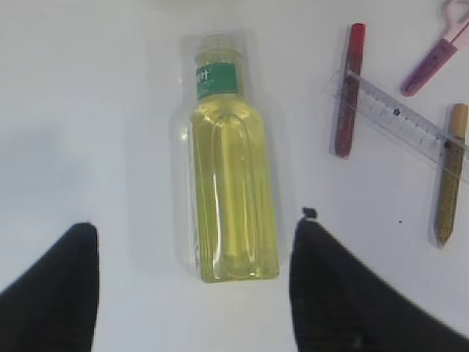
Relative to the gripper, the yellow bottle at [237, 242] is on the right.
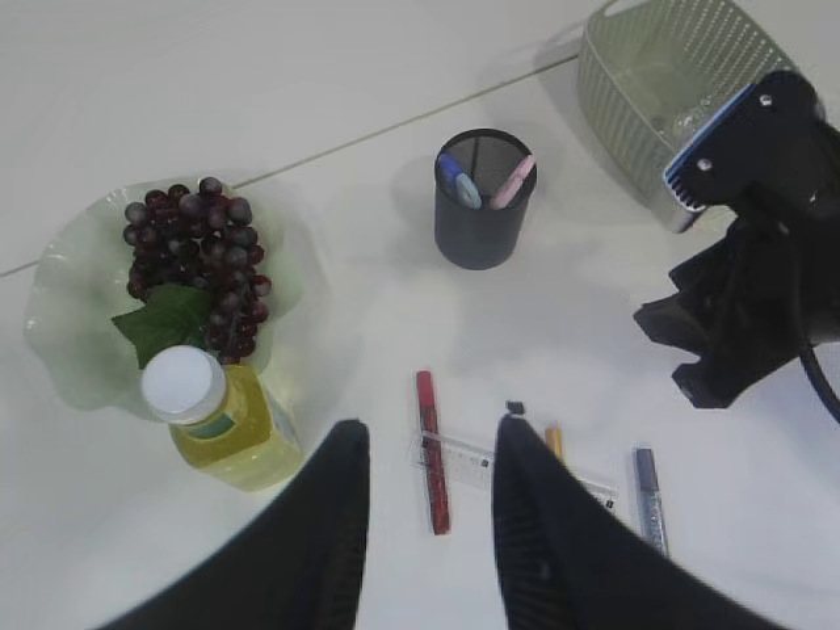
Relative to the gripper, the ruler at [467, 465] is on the right.
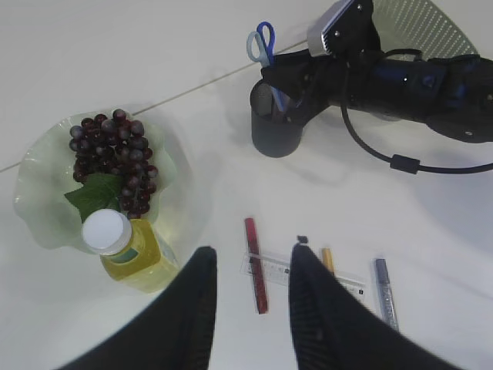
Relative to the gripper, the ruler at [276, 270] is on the right.
